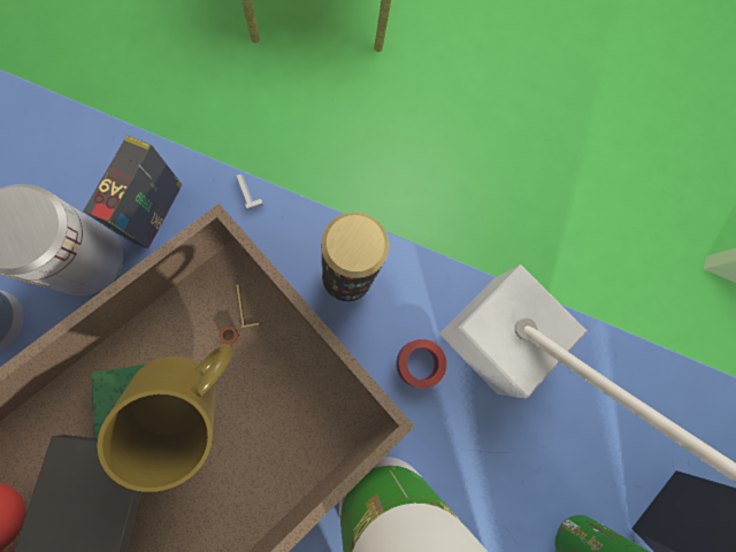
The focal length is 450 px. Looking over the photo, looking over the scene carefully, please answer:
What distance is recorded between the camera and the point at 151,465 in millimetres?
339

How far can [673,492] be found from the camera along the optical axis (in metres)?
0.442

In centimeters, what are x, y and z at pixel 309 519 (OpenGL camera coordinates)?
(-4.6, -19.3, -35.4)

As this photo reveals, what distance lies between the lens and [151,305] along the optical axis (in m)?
0.445

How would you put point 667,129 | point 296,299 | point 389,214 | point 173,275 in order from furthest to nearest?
point 667,129 → point 389,214 → point 173,275 → point 296,299

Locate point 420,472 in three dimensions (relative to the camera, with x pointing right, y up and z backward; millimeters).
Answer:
(52, -194, -440)

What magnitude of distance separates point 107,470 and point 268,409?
156 millimetres

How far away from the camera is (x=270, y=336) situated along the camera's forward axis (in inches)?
17.71

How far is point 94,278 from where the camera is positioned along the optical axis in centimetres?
41.4

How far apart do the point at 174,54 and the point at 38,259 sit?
1225 mm

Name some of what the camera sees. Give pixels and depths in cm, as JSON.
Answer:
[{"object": "can", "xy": [54, 243], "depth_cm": 34.5}, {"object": "box", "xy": [135, 192], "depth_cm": 39.4}, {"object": "hex key", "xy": [247, 194], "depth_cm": 47.3}]

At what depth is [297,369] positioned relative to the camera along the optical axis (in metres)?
0.446

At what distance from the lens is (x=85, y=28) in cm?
131.8

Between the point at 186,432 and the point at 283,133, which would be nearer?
the point at 186,432

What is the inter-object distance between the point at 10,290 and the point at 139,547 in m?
0.276

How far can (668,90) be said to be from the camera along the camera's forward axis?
1470mm

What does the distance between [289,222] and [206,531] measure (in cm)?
30.8

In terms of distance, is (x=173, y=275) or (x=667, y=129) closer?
(x=173, y=275)
